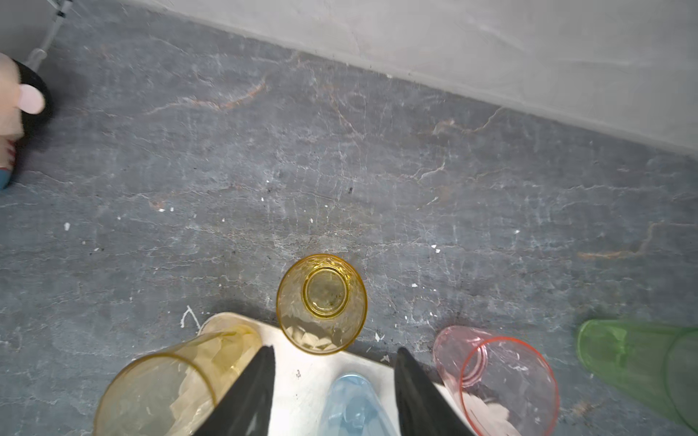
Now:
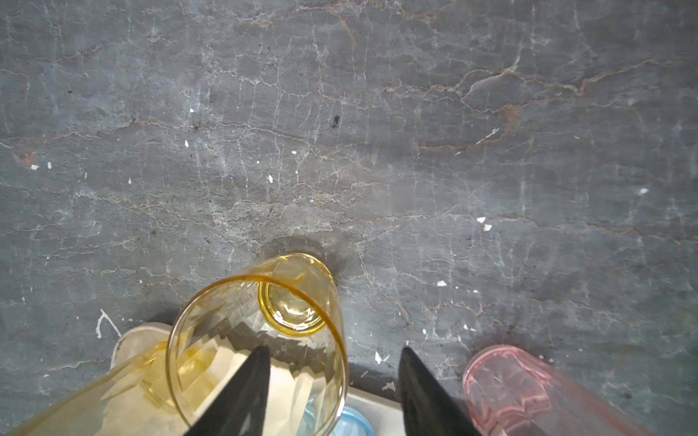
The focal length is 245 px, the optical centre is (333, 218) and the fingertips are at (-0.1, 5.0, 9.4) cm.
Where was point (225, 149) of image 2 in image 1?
[285, 203]
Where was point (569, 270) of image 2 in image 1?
[486, 276]
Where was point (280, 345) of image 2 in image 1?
[313, 327]
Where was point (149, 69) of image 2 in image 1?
[245, 158]
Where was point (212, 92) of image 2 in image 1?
[280, 172]
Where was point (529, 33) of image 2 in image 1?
[448, 152]
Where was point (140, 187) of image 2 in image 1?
[229, 223]
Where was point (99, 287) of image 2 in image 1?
[189, 289]
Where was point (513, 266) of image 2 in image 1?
[455, 274]
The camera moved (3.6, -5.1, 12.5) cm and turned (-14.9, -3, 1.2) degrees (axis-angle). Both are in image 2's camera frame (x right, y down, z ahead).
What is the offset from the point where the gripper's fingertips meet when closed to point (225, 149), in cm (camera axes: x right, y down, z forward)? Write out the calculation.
Same point in image 1: (285, 203)
Lens distortion: small
With the camera's turn undone = (285, 203) rotated by (14.9, 3, -1.2) degrees = (295, 138)
Shift in x = 295 − 225 = 70 px
Pixels from centre = 295 − 333 = -38 px
Depth = (focal length × move right − pixels from centre × move ahead) / shift = (245 × 3.6 − (-38) × 12.5) / 70 = (882 − (-475)) / 70 = 1357 / 70 = 19.4 cm
Right of the camera ≈ -8.6 cm
Down from the camera ≈ -5.1 cm
Offset = (right, down, depth) − fingertips = (-8.6, -5.1, 19.4) − (-0.1, 5.0, 9.4) = (-8.5, -10.1, 10.0) cm
Between the fingers? no
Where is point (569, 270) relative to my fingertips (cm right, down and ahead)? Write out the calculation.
Same point in image 1: (486, 276)
Lens distortion: small
With the camera's turn undone = (486, 276) rotated by (14.9, 3, -1.2) degrees = (501, 209)
Shift in x = 501 − 569 = -68 px
Pixels from centre = 501 − 333 = 168 px
Depth = (focal length × move right − pixels from centre × move ahead) / shift = (245 × 3.6 − 168 × 12.5) / (-68) = (882 − 2100) / (-68) = -1218 / (-68) = 17.9 cm
Right of the camera ≈ 17.3 cm
Down from the camera ≈ 3.5 cm
Offset = (right, down, depth) − fingertips = (17.3, 3.5, 17.9) − (-0.1, 5.0, 9.4) = (17.4, -1.5, 8.5) cm
Between the fingers? no
